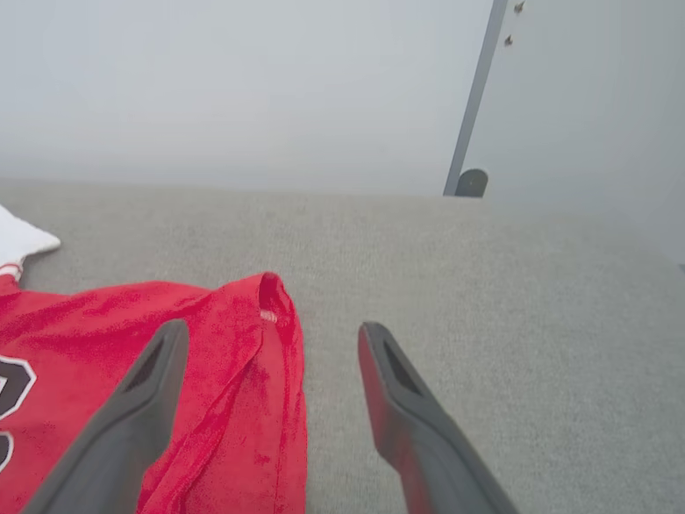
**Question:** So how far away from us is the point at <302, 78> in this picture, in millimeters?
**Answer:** Maybe 560 millimeters.

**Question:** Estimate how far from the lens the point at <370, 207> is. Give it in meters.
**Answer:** Looks like 0.44 meters.

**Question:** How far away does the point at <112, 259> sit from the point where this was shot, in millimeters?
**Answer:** The point at <112, 259> sits about 346 millimeters away.

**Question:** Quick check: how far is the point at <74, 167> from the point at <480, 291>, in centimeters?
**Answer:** 61 centimeters

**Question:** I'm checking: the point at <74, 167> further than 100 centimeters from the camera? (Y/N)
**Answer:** N.

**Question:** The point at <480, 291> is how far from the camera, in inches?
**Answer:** About 14 inches.

